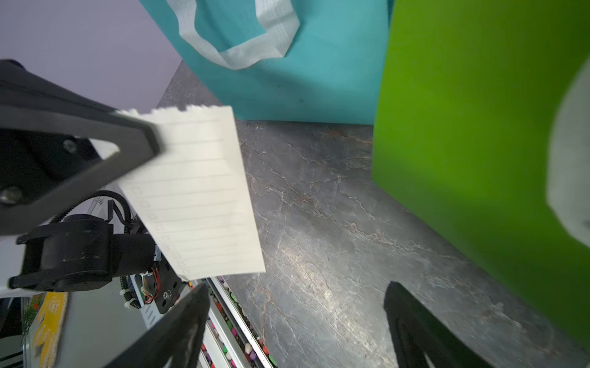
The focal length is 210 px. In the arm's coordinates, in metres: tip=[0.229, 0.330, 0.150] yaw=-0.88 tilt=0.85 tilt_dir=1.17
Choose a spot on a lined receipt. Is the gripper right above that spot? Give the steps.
Lined receipt: at (187, 193)
Going straight down, the gripper lands at: (361, 265)
Offset right in the picture ≈ -0.062 m
Offset up in the picture ≈ 0.047 m
Picture right, in the arm's axes = (cos(yaw), sin(yaw)) = (cos(-0.88), sin(-0.88)) = (0.637, -0.771)
Picture up, in the arm's axes = (-sin(yaw), cos(yaw)) = (0.771, 0.637)
Move = offset right × picture right + offset up × picture up = -0.062 × (0.637, -0.771) + 0.047 × (0.771, 0.637) = (-0.003, 0.078) m
Target = tip + move = (0.229, 0.330) + (-0.003, 0.078) = (0.226, 0.408) m
Length of the move = √((-0.003)² + 0.078²) = 0.078 m
Lined up (within 0.02 m)? 0.078 ≥ 0.02, so no
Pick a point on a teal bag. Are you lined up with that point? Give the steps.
Teal bag: at (318, 85)
Going straight down, the gripper lands at: (361, 265)
Offset right in the picture ≈ -0.016 m
Offset up in the picture ≈ 0.164 m
Picture right, in the arm's axes = (cos(yaw), sin(yaw)) = (cos(-0.88), sin(-0.88)) = (0.637, -0.771)
Picture up, in the arm's axes = (-sin(yaw), cos(yaw)) = (0.771, 0.637)
Move = offset right × picture right + offset up × picture up = -0.016 × (0.637, -0.771) + 0.164 × (0.771, 0.637) = (0.116, 0.117) m
Target = tip + move = (0.229, 0.330) + (0.116, 0.117) = (0.345, 0.447) m
Length of the move = √(0.116² + 0.117²) = 0.165 m
Lined up (within 0.02 m)? 0.165 ≥ 0.02, so no
